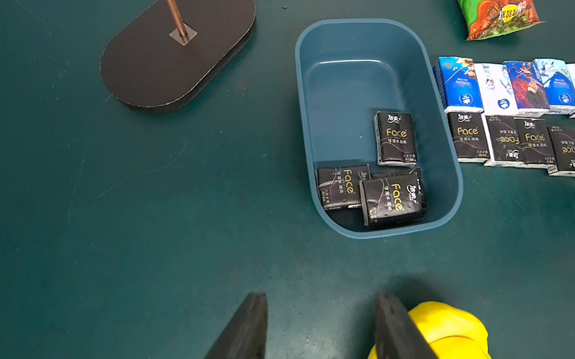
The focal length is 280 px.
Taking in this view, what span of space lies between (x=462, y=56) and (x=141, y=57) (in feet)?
1.449

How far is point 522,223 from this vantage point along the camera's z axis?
1.079 ft

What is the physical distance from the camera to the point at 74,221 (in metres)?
0.330

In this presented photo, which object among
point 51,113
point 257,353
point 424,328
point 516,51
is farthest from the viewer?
point 516,51

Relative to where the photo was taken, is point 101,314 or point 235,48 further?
point 235,48

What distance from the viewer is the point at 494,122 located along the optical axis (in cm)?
33.4

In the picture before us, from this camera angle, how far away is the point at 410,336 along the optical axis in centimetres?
7.2

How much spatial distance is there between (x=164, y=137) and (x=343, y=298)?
26.6 centimetres

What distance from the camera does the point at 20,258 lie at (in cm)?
32.2

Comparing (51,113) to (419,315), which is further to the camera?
(51,113)

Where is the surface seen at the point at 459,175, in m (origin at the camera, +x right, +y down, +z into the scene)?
(0.180, -0.003, 0.277)

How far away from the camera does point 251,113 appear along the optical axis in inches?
14.15

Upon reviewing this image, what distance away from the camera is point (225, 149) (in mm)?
349

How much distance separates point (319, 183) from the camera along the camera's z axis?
0.320 m

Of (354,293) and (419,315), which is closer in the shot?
(419,315)

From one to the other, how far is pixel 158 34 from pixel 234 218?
0.777 feet

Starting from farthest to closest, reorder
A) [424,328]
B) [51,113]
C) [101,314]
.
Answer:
[51,113], [101,314], [424,328]

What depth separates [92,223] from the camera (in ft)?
1.081

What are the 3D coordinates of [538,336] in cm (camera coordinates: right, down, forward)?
(28.2, 16.6, 30.1)

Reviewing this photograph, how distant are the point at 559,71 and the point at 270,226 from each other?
450 millimetres

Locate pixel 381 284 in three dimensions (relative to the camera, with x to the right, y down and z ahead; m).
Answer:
(0.106, 0.108, 0.315)

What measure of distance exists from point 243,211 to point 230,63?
0.184 m

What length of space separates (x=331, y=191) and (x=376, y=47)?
7.61 inches
